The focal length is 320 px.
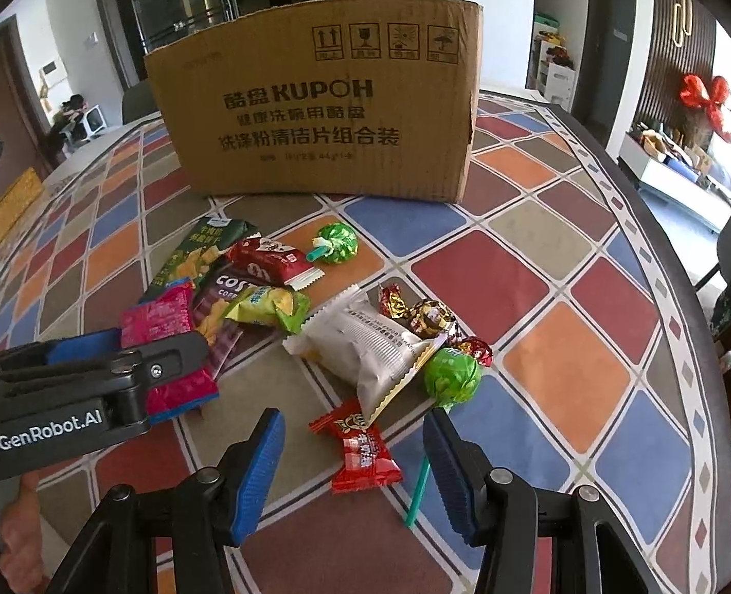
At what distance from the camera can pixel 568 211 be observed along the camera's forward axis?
226mm

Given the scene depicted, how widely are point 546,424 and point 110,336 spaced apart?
242 mm

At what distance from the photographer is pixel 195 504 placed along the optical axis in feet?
0.182

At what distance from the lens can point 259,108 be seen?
178mm

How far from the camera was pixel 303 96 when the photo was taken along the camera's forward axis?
0.169 metres

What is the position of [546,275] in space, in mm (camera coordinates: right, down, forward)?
(117, -16, 182)

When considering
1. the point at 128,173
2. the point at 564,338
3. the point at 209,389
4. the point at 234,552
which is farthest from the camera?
the point at 128,173

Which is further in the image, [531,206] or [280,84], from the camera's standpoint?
[531,206]

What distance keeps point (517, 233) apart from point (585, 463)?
0.158m

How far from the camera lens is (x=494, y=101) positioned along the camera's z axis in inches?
16.46

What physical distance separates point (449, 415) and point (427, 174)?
0.507ft

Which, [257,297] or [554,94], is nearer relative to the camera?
[257,297]

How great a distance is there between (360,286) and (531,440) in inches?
4.82

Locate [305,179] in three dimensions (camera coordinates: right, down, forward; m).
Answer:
(-0.044, -0.090, 0.226)

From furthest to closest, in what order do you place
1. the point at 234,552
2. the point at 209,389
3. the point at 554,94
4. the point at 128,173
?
the point at 554,94
the point at 128,173
the point at 209,389
the point at 234,552

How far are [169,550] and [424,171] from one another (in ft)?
0.865

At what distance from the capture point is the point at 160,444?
0.126 metres

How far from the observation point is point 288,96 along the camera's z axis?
0.170 m

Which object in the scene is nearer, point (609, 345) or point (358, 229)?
point (609, 345)

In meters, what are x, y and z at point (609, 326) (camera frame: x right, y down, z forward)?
(0.154, 0.014, 0.156)

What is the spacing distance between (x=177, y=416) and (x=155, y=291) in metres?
0.091

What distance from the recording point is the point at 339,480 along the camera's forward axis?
0.349 ft

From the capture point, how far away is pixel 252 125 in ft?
0.622
